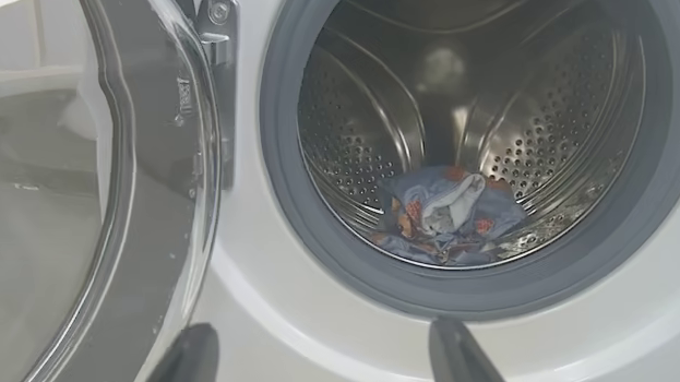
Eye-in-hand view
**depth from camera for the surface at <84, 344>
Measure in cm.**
Close to 29.7 cm.

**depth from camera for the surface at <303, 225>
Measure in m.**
Its depth is about 0.449 m.

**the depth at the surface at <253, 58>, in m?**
0.403 m from the camera.

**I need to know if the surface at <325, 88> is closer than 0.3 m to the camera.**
No.

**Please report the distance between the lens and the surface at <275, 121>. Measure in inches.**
Roughly 16.4 in.

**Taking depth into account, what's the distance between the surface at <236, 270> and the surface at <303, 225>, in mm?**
Somewhere around 77 mm.

